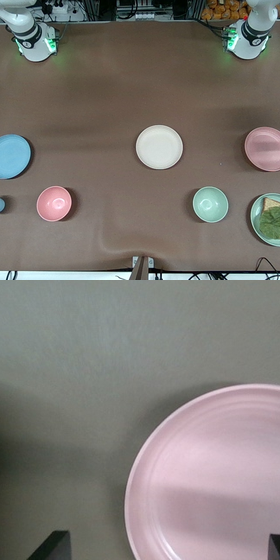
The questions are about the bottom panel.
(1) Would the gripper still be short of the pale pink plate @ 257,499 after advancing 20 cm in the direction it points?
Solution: Nope.
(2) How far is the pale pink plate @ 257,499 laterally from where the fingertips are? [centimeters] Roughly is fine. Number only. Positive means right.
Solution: +7
